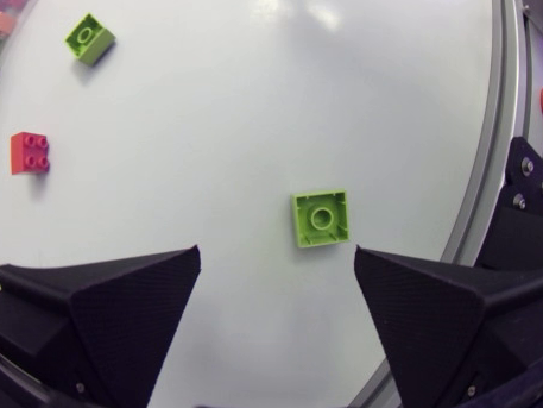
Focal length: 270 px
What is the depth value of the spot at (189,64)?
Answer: 0.163 meters
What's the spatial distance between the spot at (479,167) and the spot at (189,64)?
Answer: 0.236 meters
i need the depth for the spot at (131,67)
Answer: 0.162 meters
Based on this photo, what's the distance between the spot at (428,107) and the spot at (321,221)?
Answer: 0.123 meters
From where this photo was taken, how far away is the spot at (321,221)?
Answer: 0.162 meters
